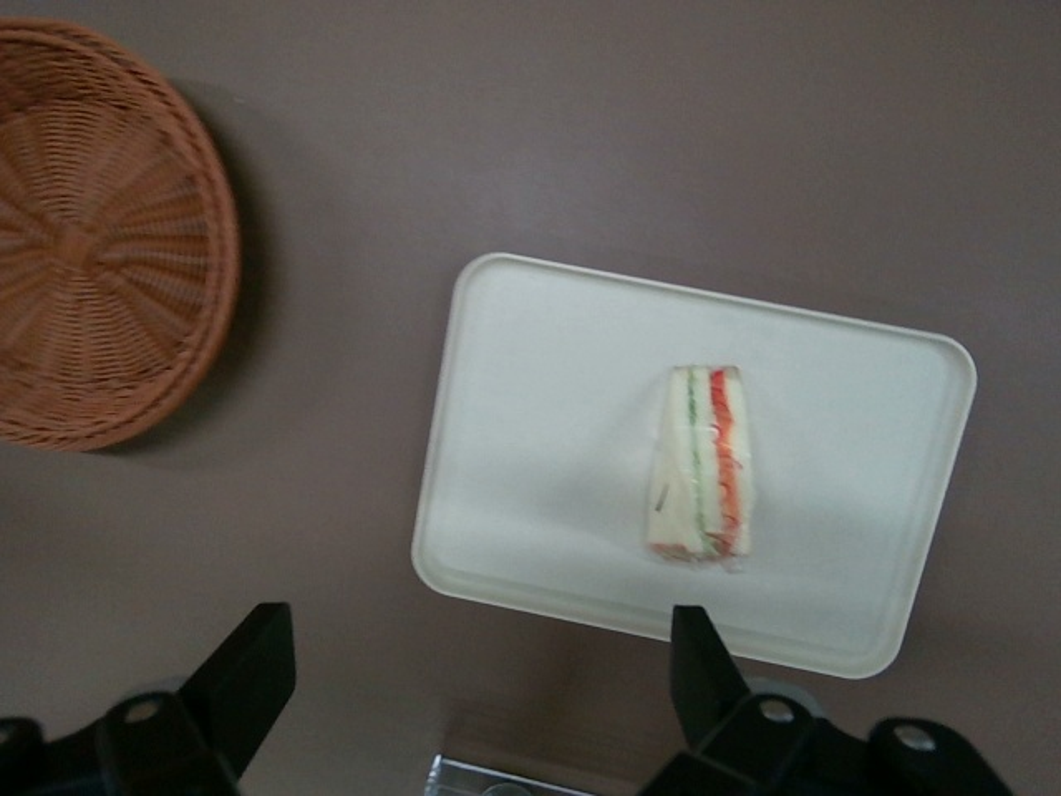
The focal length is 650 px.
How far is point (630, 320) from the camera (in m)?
0.473
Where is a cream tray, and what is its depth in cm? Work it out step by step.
Pixel: (547, 431)
Opposite edges: (433, 420), (939, 515)
Span in pixels = √((939 - 433)² + (515 - 420)²) = 515 px
Real span ≈ 38.4 cm
Distance from the camera = focal length · real span / span in pixels = 650 · 38.4 / 515 = 48.5 cm
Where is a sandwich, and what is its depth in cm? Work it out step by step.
Pixel: (703, 465)
Opposite edges: (699, 367), (699, 561)
Span in pixels = 561 - 367 = 194 px
Real span ≈ 13.9 cm
Distance from the camera = focal length · real span / span in pixels = 650 · 13.9 / 194 = 46.6 cm
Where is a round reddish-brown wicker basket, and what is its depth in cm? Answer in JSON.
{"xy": [100, 232], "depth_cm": 48.0}
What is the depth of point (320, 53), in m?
0.466
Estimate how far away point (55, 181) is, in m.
0.480
